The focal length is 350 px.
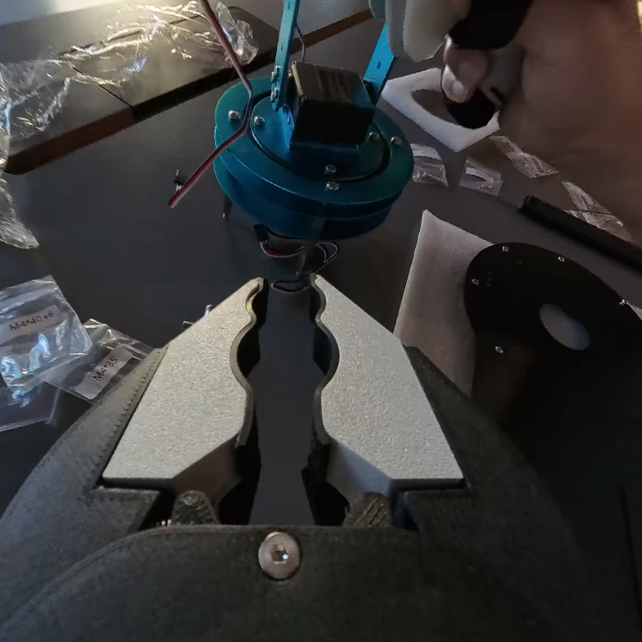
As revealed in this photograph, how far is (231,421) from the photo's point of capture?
7.4cm

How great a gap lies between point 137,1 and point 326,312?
490 mm

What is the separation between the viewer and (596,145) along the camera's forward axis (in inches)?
8.03

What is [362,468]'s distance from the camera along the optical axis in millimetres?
68

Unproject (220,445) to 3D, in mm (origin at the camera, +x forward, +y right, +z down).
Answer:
(69, -20, 25)

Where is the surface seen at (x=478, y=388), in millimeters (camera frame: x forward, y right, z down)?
(227, 96, 41)

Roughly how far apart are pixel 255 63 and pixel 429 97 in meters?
0.214

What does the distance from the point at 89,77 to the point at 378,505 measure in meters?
0.384

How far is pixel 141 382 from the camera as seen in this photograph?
82 mm

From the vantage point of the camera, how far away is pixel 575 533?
0.197 m

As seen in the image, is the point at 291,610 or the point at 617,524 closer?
the point at 291,610

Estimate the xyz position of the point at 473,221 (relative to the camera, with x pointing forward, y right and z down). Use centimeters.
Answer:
(33.0, 13.6, -9.1)

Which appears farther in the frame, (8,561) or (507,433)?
(507,433)

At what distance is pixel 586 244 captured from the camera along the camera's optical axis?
0.358 m

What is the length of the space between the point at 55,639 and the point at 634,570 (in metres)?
0.259

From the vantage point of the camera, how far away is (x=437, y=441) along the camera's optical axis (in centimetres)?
7.3

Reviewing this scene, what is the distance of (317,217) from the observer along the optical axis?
188 millimetres

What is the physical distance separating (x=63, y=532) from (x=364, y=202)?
17.7cm

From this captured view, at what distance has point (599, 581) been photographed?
0.615ft

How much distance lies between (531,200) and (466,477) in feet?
1.179
